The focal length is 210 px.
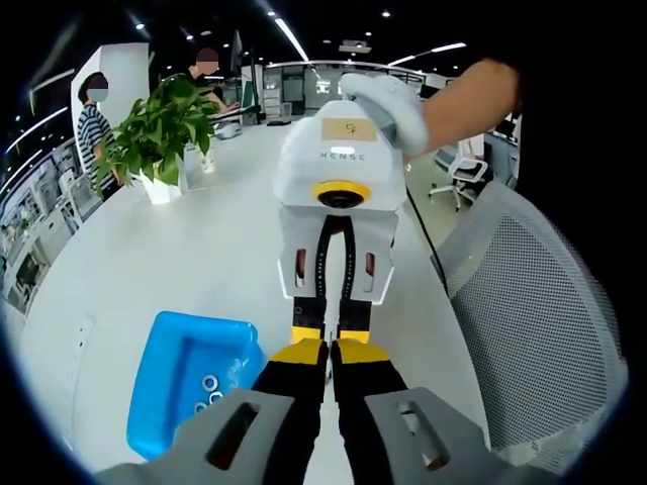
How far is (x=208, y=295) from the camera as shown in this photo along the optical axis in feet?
0.84

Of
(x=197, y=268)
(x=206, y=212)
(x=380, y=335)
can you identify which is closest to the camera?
(x=380, y=335)

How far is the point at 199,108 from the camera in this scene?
1.232 feet

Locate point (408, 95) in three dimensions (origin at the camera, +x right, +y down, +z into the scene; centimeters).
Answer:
(4.2, -7.6, 8.4)

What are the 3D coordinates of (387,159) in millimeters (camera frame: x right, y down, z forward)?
(27, -37, 86)

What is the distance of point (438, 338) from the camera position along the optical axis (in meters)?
0.21

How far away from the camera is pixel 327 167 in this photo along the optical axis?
87mm

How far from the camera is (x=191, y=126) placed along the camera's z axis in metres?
0.36

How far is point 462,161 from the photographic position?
147.3 centimetres

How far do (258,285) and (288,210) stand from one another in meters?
0.16

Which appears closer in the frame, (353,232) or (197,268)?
(353,232)

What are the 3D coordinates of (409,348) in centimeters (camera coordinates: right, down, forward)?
(9.2, 11.5, 20.2)

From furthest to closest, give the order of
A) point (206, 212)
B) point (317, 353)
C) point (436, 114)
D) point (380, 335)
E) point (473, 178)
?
point (473, 178)
point (206, 212)
point (380, 335)
point (436, 114)
point (317, 353)

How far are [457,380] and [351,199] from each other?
222mm

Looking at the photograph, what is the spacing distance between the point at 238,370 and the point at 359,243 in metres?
0.18

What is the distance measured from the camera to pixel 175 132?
35.9 cm

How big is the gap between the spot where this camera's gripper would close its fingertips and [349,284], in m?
0.04

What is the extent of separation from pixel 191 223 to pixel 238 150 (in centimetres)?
58.6

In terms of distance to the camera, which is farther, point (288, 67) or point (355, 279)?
point (288, 67)

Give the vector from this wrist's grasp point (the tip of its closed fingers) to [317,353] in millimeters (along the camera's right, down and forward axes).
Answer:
(-8, -4, -19)

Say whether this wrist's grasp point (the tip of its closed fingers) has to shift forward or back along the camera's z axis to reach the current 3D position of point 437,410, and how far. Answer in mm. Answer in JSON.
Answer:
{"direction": "back", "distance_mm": 72}

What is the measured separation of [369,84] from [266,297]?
0.25 m

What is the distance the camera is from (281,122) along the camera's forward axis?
4.222 feet

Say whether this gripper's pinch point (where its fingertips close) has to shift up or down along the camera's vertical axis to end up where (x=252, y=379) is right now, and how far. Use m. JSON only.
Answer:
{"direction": "down", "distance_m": 0.061}

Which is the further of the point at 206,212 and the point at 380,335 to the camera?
the point at 206,212

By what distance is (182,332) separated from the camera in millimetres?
187

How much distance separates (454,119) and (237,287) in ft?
1.10
